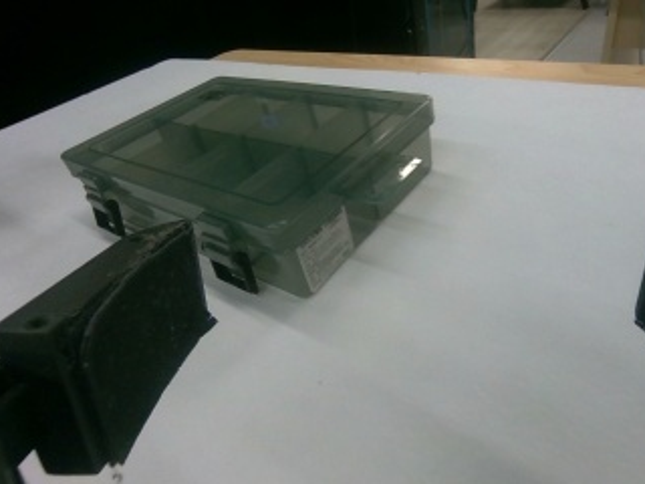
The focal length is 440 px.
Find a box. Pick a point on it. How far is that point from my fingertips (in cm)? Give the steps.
Where the fingertips would meet: at (422, 267), depth ≈ 11.2 cm
Box: at (283, 162), depth ≈ 23.1 cm
Ahead = object depth − fingertip depth = 23.1 − 11.2 = 11.9 cm
Right of the fingertips ≈ -6.4 cm
Down from the fingertips ≈ -4.8 cm
Total distance = √(ahead² + right² + down²) = √(11.9² + (-6.4)² + (-4.8)²) = 14.3 cm
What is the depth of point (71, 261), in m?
0.26
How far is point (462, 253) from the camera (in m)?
0.22
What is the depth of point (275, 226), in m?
0.18
